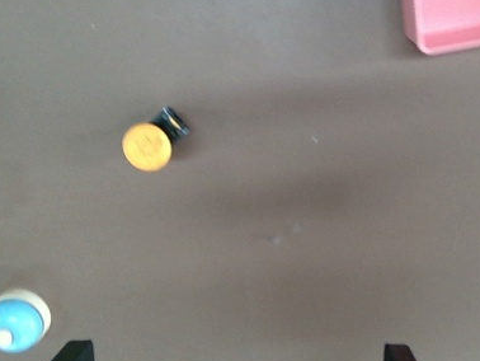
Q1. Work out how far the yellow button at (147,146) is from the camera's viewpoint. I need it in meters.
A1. about 0.402 m

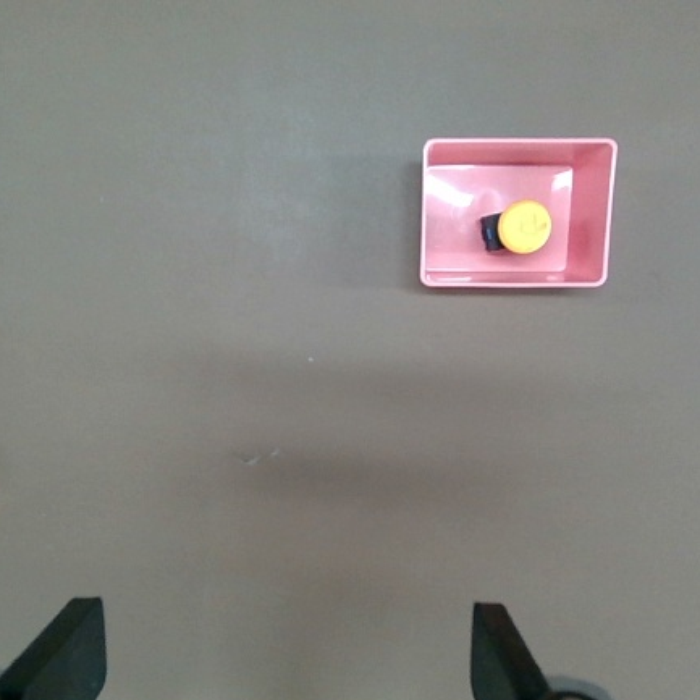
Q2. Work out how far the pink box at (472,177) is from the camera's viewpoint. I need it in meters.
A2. about 0.537 m

